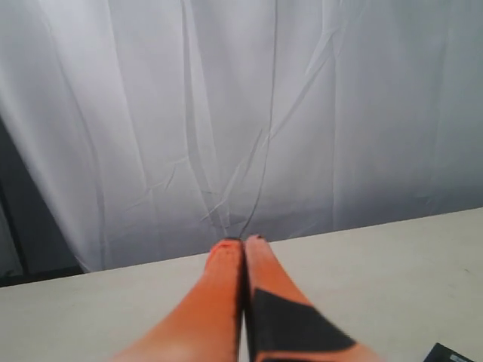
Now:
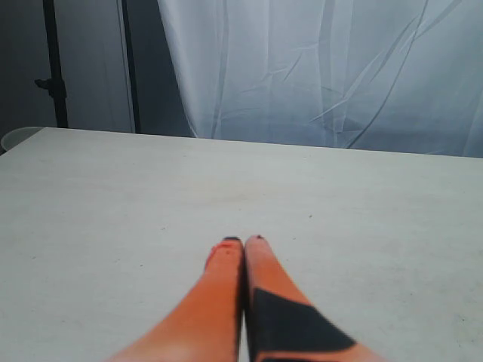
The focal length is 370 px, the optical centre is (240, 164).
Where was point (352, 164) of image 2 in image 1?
hidden
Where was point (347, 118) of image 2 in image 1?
[231, 213]
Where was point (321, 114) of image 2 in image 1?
[207, 214]
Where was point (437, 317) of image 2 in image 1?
out of view
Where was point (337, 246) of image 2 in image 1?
out of view
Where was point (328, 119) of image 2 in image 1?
[215, 217]
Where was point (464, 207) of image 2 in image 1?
[337, 294]
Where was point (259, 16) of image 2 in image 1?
[128, 143]
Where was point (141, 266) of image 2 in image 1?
out of view
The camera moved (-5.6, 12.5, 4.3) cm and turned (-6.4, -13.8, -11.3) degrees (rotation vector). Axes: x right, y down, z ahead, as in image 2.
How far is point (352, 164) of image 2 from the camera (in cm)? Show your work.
In image 1: hidden, so can't triangulate
Depth ≈ 63.8 cm
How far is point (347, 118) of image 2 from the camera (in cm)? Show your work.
In image 1: (231, 213)
Lens distortion: small
Without the rotation = (231, 213) rotated by (6.4, 13.8, 11.3) degrees = (315, 178)
Parallax in y = 178 − 118 = 60 px
Pixels from centre = 178 − 164 = 14 px
Depth = (focal length × move down − pixels from centre × move ahead) / parallax = (370 × 12.5 − 14 × 4.3) / 60 = (4625 − 60.2) / 60 = 4564.8 / 60 = 76.1 cm
